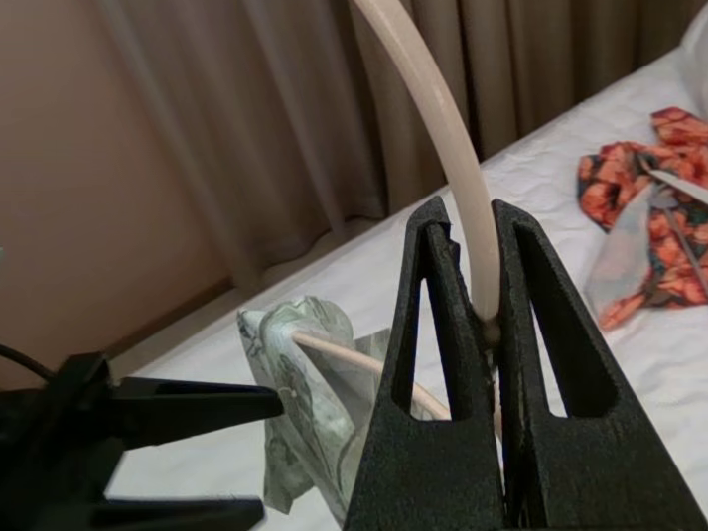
Could you estimate how far the orange-red floral garment at (689, 221) is from the camera?
Answer:
93 cm.
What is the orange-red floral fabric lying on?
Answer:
The white bed cover
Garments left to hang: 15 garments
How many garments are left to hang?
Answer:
There are 15 garments left to hang.
Give me the range from the camera to pixel (150, 265).
Answer:
180 cm.
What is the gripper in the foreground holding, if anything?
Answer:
It is holding a curved beige piece that looks like part of a hanger.
Tell me how far it is between the orange-red floral garment at (689, 221) and pixel (254, 59).
Answer:
115 cm.
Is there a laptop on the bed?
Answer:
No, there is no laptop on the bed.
